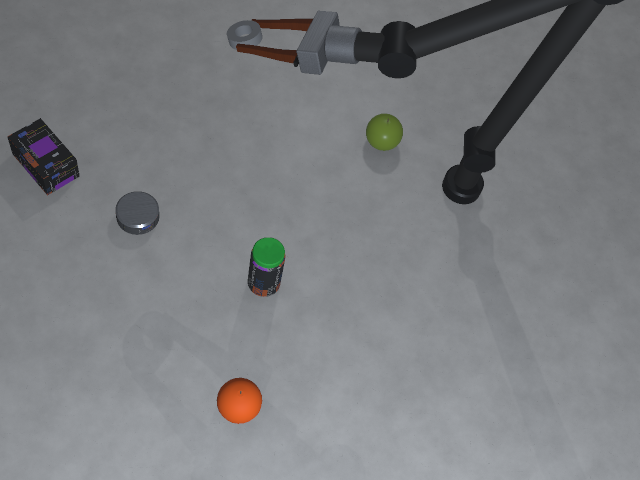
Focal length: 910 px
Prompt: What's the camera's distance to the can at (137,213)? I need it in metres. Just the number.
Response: 1.80

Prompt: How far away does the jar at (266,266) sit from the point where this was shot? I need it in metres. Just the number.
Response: 1.67

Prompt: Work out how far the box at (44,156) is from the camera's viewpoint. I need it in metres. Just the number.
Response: 1.80

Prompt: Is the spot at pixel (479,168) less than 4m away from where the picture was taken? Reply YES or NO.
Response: YES

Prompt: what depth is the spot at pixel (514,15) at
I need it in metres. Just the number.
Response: 1.45

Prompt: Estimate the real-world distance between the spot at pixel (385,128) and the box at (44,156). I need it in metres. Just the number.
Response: 0.70

